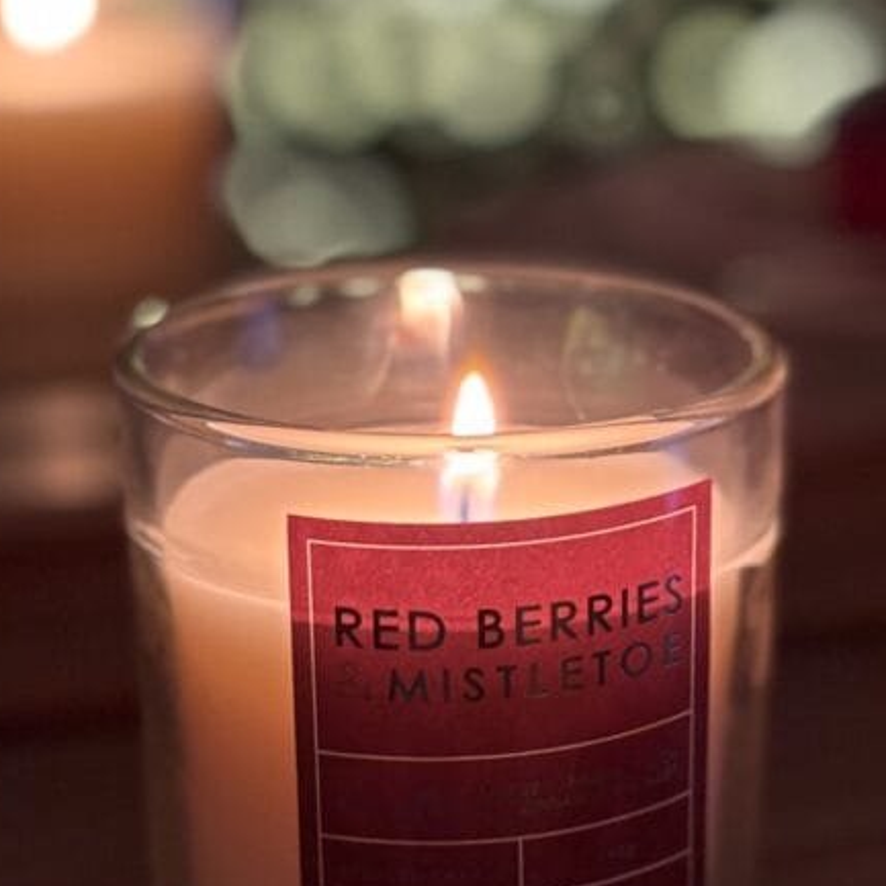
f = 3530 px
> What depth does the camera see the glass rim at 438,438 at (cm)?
Close to 39.4 centimeters.
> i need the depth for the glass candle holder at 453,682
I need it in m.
About 0.397 meters.
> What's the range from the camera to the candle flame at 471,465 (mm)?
The camera is 395 millimeters from the candle flame at 471,465.
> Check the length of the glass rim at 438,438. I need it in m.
Approximately 0.077 meters.
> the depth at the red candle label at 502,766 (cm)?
Approximately 40.0 centimeters.
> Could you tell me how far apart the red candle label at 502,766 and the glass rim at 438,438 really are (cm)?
Around 3.8 centimeters.
